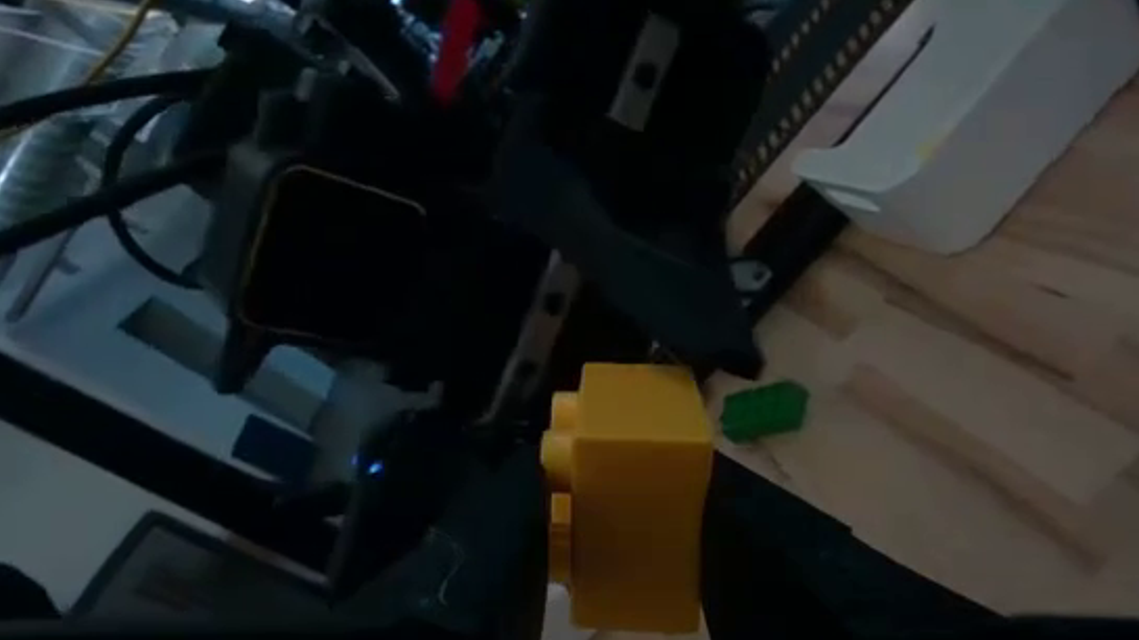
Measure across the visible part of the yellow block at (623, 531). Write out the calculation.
True size: about 4.1 cm
Opposite edges: (620, 628), (630, 367)
Apparent size = sqrt((630 - 620)^2 + (628 - 367)^2) = 261 px
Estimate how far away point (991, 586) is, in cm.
32.4
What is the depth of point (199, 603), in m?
1.483
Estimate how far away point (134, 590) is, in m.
1.449
